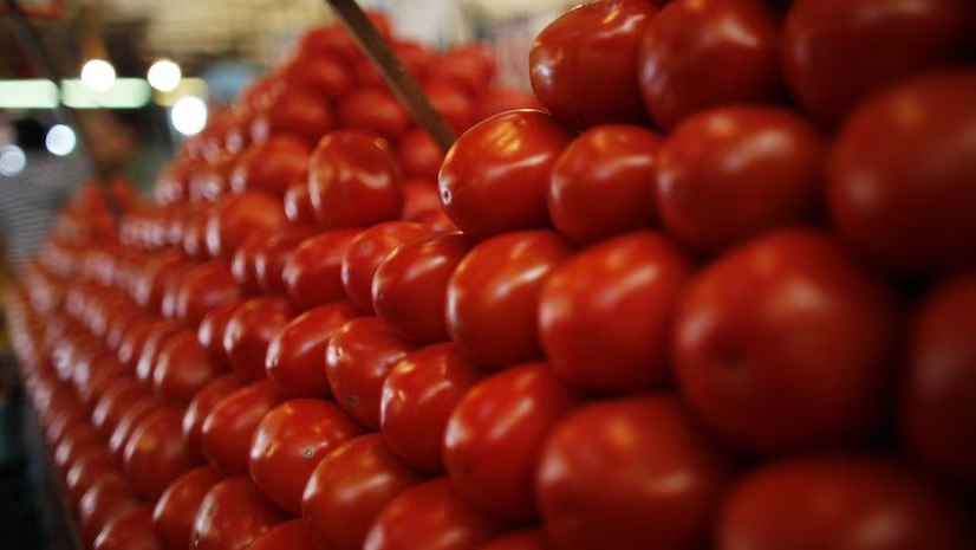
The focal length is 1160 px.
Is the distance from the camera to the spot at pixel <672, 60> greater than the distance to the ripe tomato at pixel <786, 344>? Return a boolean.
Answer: true
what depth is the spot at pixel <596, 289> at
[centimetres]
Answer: Looks like 34.2 centimetres.
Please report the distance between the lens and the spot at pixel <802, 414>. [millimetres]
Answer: Roughly 292 millimetres.
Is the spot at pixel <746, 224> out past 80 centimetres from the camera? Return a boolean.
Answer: false
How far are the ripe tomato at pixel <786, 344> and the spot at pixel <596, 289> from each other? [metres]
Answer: Around 0.068 metres.
